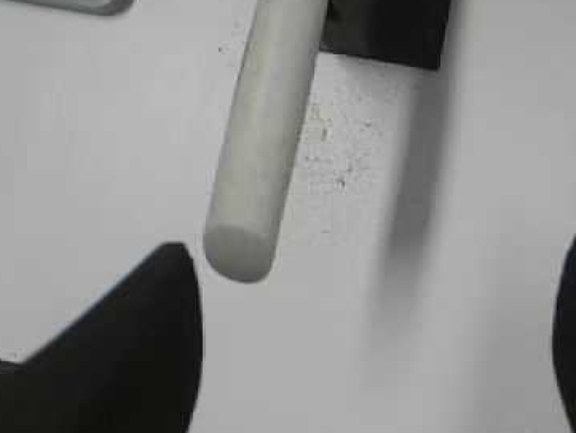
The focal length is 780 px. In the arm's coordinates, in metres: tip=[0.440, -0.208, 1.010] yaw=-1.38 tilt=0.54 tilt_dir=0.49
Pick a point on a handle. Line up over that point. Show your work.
Handle: pixel (273, 88)
Going straight down, the gripper lands at: (460, 239)
Gap right in the image ≈ -0.038 m
Gap up in the image ≈ 0.045 m
Image right, in the arm's axes = (cos(yaw), sin(yaw)) = (cos(-1.38), sin(-1.38)) = (0.190, -0.982)
Image up, in the arm's axes = (-sin(yaw), cos(yaw)) = (0.982, 0.190)
Move = gap right × image right + gap up × image up = -0.038 × (0.190, -0.982) + 0.045 × (0.982, 0.190) = (0.037, 0.046) m
Target = tip + move = (0.440, -0.208) + (0.037, 0.046) = (0.477, -0.162) m
Length of the move = √(0.037² + 0.046²) = 0.059 m
Lined up before the move (within 0.02 m)? 0.059 ≥ 0.02, so no
